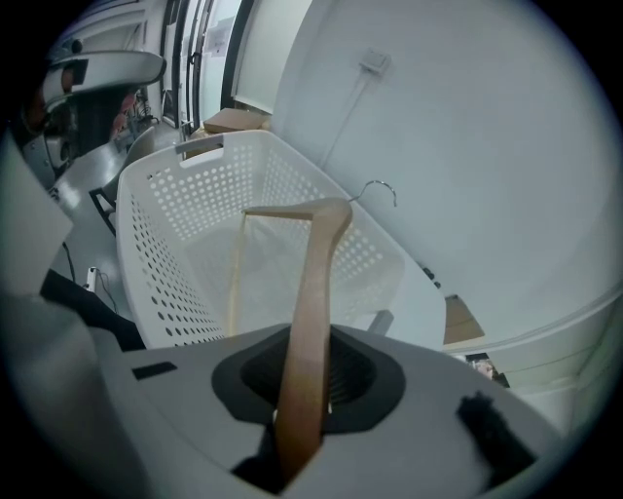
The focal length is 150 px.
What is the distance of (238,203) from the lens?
326mm

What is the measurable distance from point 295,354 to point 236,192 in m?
0.34

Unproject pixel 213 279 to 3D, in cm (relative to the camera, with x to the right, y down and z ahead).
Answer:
(-21.4, 6.2, 28.3)

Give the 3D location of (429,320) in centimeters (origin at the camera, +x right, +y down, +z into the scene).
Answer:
(48.6, 28.7, 48.1)

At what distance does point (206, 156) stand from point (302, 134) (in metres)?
0.46

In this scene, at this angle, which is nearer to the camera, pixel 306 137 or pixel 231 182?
pixel 231 182

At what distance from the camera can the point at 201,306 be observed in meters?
0.22

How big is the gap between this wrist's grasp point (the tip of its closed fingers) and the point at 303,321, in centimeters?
1.1

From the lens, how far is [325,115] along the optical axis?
0.52 m

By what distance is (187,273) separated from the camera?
262 mm

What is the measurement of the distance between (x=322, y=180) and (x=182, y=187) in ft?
0.82

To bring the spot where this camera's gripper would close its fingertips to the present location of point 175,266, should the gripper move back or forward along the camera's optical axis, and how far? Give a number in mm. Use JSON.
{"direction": "forward", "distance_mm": 106}

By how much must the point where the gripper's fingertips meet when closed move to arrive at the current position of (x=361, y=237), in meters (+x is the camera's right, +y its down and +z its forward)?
(0.083, -0.074, 0.113)

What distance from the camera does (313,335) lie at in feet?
0.30

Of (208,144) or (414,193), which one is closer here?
(208,144)

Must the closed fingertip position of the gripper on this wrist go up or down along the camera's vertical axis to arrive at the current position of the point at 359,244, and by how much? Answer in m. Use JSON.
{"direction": "up", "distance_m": 0.064}

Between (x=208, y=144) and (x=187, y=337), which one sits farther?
(x=208, y=144)

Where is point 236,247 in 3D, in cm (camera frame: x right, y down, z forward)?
(-18.3, -0.9, 33.0)

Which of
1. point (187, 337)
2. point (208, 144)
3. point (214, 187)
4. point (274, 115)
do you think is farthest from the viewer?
point (274, 115)

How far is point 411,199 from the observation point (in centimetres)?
54.8

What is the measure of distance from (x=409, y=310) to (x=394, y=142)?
0.64 meters

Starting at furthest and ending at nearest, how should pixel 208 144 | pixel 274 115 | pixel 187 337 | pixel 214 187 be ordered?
1. pixel 274 115
2. pixel 214 187
3. pixel 208 144
4. pixel 187 337

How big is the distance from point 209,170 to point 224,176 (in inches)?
1.36

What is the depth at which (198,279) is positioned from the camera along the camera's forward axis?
269 millimetres

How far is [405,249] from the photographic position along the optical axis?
0.70m

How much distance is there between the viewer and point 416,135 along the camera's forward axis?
0.39m

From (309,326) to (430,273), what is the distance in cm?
87.0
